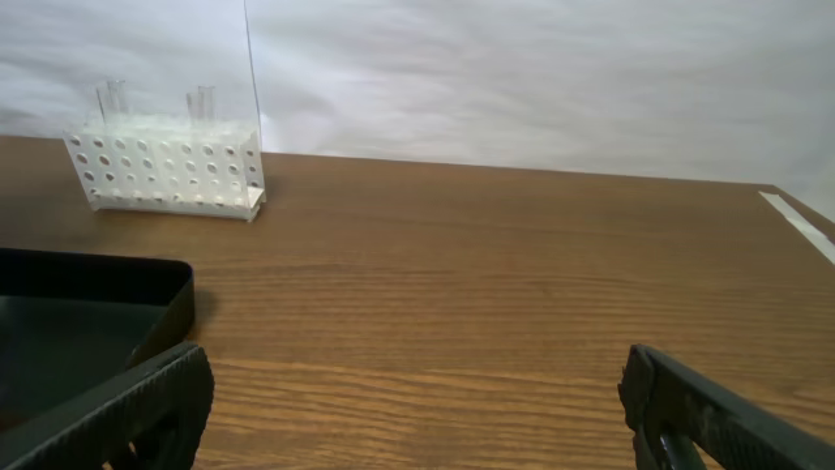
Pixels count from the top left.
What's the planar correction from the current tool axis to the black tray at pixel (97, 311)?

Left: 25.6 cm; down: 13.6 cm

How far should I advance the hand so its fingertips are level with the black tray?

19.0 cm

